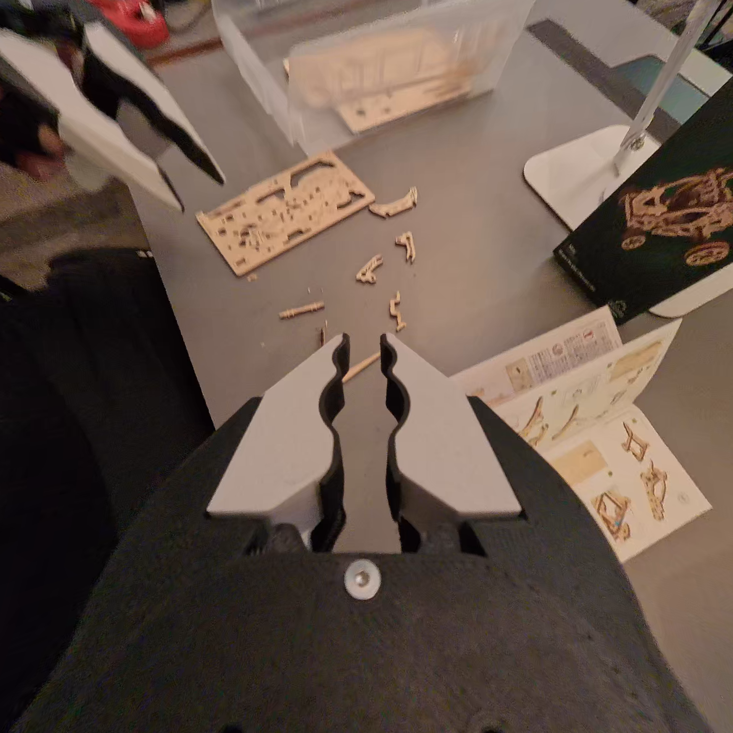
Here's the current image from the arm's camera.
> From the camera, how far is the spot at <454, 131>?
about 371 mm
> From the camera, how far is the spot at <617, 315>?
about 273 mm
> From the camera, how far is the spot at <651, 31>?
about 444 mm
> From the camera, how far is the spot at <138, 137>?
about 232 mm
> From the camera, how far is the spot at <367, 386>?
about 264 mm
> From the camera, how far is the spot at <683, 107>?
about 390 mm
